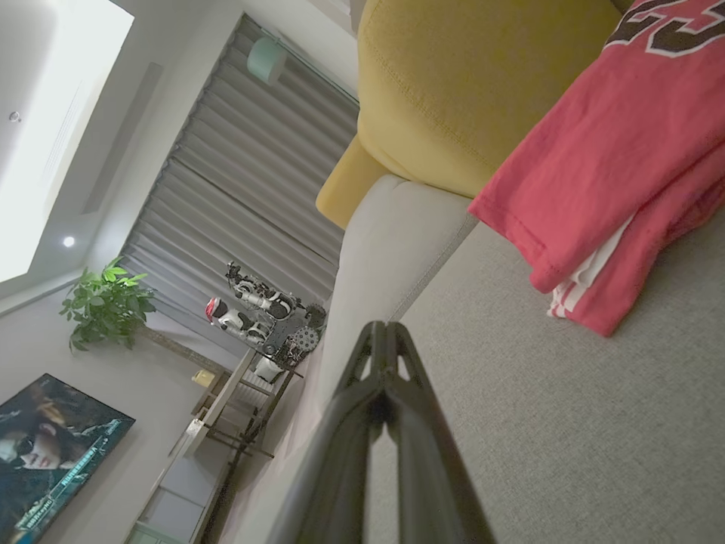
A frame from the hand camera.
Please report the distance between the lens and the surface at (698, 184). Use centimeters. 17.1 centimeters.
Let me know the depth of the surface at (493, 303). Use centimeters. 31.5 centimeters.
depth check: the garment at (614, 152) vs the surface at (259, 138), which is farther The surface at (259, 138).
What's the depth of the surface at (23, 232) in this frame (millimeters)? 2956 millimeters.
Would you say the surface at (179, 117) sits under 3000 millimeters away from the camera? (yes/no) No.
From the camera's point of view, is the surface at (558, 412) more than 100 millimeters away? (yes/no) Yes.
